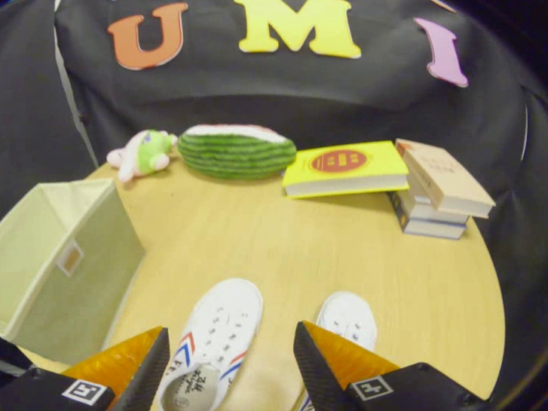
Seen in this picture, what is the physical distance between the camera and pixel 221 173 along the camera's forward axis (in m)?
0.550

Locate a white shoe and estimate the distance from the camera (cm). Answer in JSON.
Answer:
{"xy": [211, 349], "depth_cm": 20.8}

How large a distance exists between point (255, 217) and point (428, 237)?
0.368m

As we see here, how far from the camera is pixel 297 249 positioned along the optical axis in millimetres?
412

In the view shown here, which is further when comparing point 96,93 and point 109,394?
point 96,93

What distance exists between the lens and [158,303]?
31.4 cm

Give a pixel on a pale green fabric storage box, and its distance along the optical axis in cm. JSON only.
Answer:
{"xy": [56, 266], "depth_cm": 16.8}

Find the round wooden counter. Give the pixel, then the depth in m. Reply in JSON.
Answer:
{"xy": [264, 251], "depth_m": 0.408}

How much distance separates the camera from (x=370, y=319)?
256 millimetres

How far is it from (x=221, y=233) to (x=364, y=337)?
0.325m

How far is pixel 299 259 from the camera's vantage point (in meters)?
0.390

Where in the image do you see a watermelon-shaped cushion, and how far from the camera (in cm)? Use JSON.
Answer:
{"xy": [236, 151], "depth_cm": 51.0}

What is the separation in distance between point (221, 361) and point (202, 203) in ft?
1.324

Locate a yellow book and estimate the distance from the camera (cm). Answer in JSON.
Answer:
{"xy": [345, 170], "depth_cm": 49.4}

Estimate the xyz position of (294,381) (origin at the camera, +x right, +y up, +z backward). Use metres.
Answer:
(0.040, -0.240, -0.219)

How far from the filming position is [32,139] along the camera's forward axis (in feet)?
1.761

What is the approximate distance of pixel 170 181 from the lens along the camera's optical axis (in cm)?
63.1

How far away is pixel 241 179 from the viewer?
567 millimetres

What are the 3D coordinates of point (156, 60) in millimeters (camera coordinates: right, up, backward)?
(-333, 554, -574)

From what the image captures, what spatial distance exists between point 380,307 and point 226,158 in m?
0.442

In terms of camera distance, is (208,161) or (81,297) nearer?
(81,297)

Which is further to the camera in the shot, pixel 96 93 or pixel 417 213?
pixel 96 93
